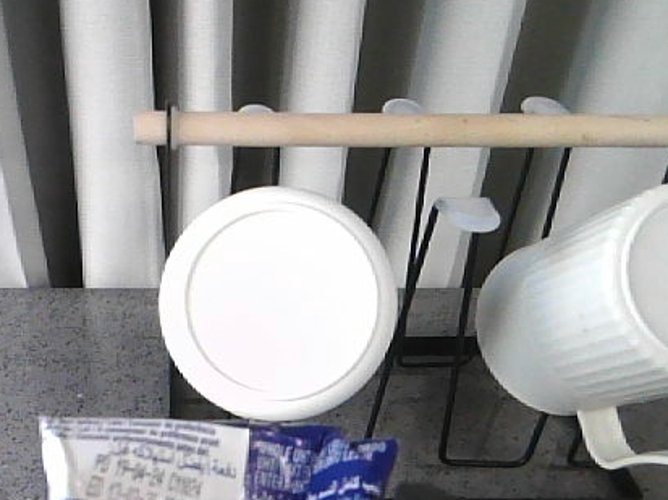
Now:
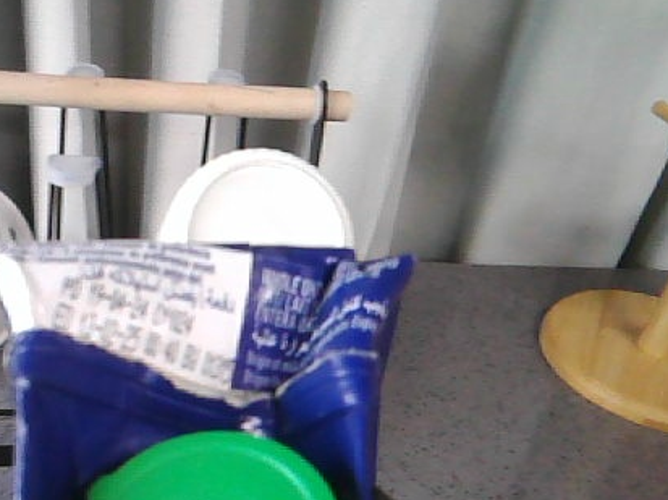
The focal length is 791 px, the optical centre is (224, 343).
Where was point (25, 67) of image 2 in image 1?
[288, 106]
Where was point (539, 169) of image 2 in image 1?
out of view
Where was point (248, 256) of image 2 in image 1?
moved
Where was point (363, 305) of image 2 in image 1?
moved
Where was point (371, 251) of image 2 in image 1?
hidden
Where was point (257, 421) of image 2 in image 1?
moved
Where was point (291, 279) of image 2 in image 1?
moved
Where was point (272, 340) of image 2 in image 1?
moved
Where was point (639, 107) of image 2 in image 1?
out of view
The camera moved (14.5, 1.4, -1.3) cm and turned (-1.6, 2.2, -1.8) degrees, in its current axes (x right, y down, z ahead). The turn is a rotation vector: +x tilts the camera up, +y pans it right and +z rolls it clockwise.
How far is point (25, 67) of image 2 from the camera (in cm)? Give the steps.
Same point in image 1: (288, 106)
Lens distortion: small
Corrected for the turn = (288, 106) rotated by (1.6, -2.2, 1.8) degrees = (266, 84)
Parallax in x = 266 - 25 = 241 px
Pixels from centre = 266 - 224 = 42 px
Depth = (focal length * move right - pixels from centre * move ahead) / parallax = (791 * 14.5 - 42 * (-1.3)) / 241 = (11469.5 - (-54.6)) / 241 = 11524.1 / 241 = 47.8 cm
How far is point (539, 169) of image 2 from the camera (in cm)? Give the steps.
Same point in image 1: out of view, so can't triangulate
Depth ≈ 54.4 cm
